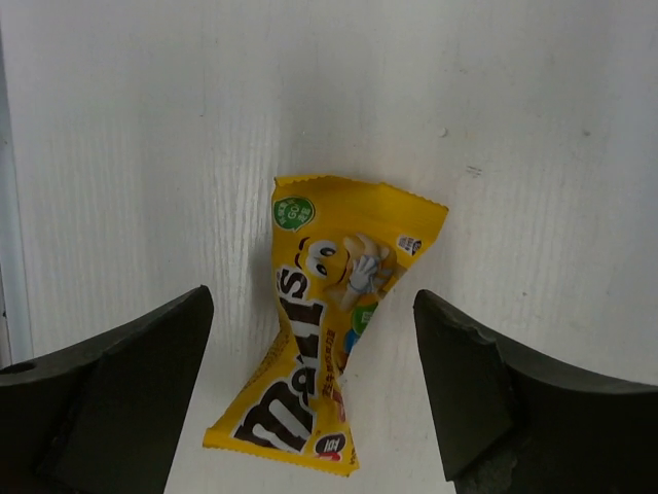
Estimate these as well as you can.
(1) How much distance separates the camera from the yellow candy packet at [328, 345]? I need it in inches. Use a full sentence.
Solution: Along the camera's viewing axis, the yellow candy packet at [328, 345] is 5.6 inches out.
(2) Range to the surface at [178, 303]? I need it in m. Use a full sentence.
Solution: The surface at [178, 303] sits 0.123 meters from the camera.
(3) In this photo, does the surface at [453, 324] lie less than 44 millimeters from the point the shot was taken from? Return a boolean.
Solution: false
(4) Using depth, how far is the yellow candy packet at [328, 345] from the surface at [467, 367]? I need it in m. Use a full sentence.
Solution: Between the yellow candy packet at [328, 345] and the surface at [467, 367], the distance is 0.061 meters.
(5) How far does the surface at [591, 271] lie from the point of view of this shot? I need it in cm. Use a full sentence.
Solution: The surface at [591, 271] has a depth from the camera of 16.8 centimeters.
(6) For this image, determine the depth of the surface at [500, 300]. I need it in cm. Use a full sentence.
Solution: Along the camera's viewing axis, the surface at [500, 300] is 17.4 centimeters out.
